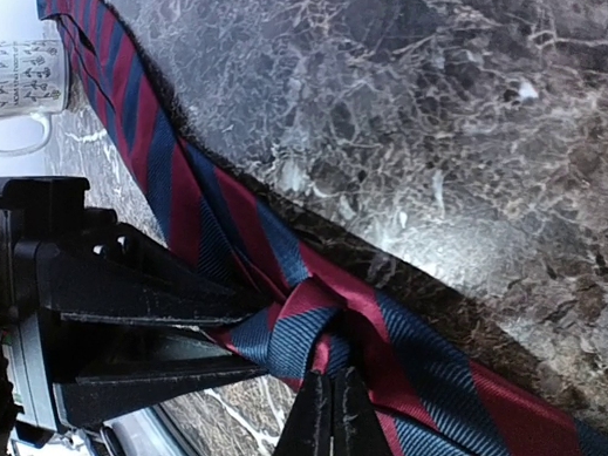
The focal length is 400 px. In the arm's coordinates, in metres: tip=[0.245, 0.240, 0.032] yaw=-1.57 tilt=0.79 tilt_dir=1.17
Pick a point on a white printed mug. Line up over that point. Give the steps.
White printed mug: pixel (16, 79)
Where the gripper would land: (365, 363)
Gap right in the image ≈ -0.399 m
Gap up in the image ≈ 0.123 m
Image right, in the arm's axes = (cos(yaw), sin(yaw)) = (cos(-1.57), sin(-1.57)) = (0.001, -1.000)
Image up, in the arm's axes = (-sin(yaw), cos(yaw)) = (1.000, 0.001)
Move = gap right × image right + gap up × image up = -0.399 × (0.001, -1.000) + 0.123 × (1.000, 0.001) = (0.123, 0.399) m
New position = tip + move = (0.245, 0.240) + (0.123, 0.399) = (0.368, 0.639) m
Length of the move = √(0.123² + 0.399²) = 0.418 m
Lined up to begin with (within 0.02 m)? 0.418 ≥ 0.02, so no
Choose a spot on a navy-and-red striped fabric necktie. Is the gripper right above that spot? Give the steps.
Navy-and-red striped fabric necktie: pixel (443, 407)
Where the gripper would land: (365, 363)
Gap right in the image ≈ 0.024 m
Gap up in the image ≈ -0.007 m
Image right, in the arm's axes = (cos(yaw), sin(yaw)) = (cos(-1.57), sin(-1.57)) = (0.001, -1.000)
Image up, in the arm's axes = (-sin(yaw), cos(yaw)) = (1.000, 0.001)
Move = gap right × image right + gap up × image up = 0.024 × (0.001, -1.000) + (-0.007) × (1.000, 0.001) = (-0.007, -0.024) m
New position = tip + move = (0.245, 0.240) + (-0.007, -0.024) = (0.238, 0.216) m
Length of the move = √((-0.007)² + (-0.024)²) = 0.025 m
Lined up (within 0.02 m)? 0.025 ≥ 0.02, so no
